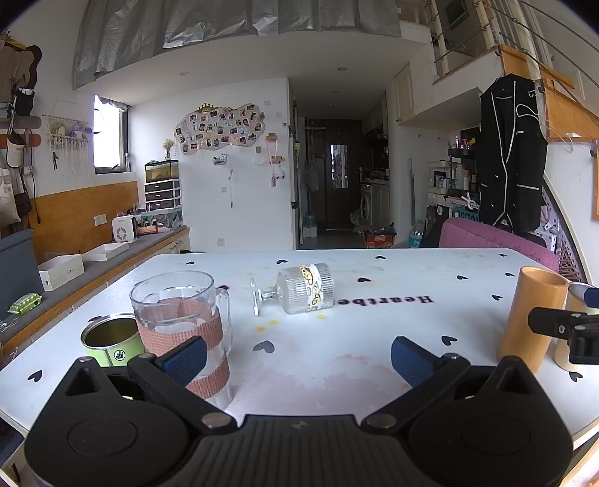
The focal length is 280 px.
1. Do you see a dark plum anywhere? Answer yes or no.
No.
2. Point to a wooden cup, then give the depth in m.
x=520, y=315, 0.25 m
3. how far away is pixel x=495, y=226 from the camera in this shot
The camera is 1.03 m from pixel x=495, y=226.
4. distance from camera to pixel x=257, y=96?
2.32 m.
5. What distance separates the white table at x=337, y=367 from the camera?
0.32 m.
